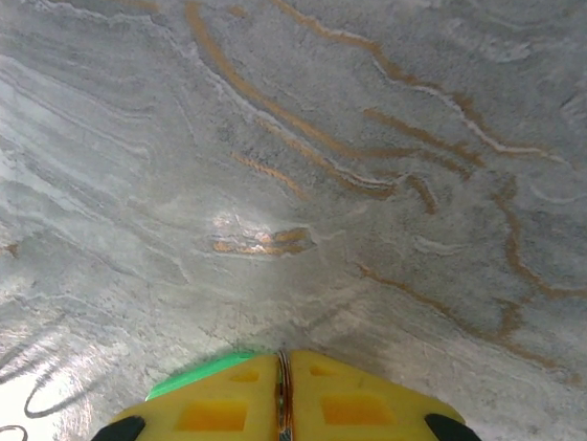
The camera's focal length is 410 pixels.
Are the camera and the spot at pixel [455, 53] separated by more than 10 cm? no
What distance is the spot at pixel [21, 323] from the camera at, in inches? 4.9 in or so.
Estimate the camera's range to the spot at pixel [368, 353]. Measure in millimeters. I'd say 93 mm.
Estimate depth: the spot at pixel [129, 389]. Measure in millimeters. It's about 122 mm away.
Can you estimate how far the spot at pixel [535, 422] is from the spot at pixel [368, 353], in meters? It's about 0.037 m.
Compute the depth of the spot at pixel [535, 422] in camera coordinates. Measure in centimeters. I'd say 8.8 cm.
